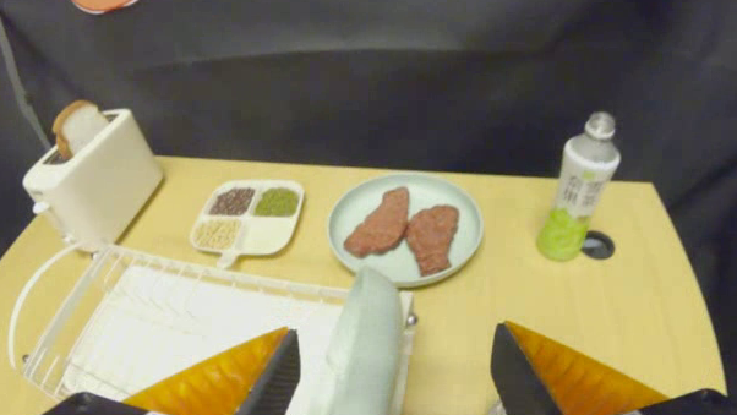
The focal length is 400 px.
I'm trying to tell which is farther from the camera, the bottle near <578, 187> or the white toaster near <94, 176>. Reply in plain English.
That would be the white toaster.

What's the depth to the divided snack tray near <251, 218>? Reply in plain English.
Roughly 22.7in.

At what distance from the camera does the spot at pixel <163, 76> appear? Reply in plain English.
27.7in, roughly.

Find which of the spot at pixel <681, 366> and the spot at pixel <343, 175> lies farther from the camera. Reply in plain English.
That would be the spot at pixel <343, 175>.

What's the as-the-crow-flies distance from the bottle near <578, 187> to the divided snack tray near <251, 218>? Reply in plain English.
17.7in or so.

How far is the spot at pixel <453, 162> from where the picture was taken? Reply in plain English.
Maybe 30.0in.

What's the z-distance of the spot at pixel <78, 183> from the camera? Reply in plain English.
It's roughly 18.1in from the lens.

